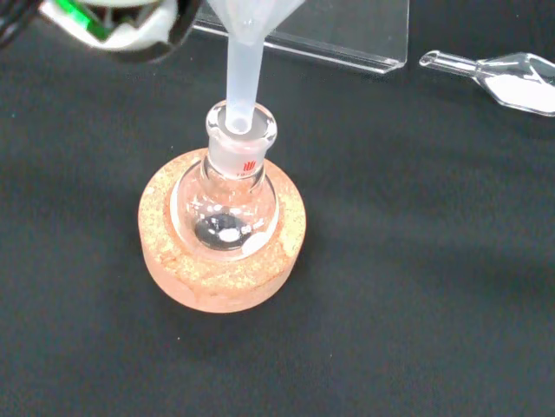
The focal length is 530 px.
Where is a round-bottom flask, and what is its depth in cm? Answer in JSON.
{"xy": [224, 208], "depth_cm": 23.0}
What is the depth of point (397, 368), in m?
0.254
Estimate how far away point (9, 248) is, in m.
0.253
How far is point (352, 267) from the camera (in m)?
0.278
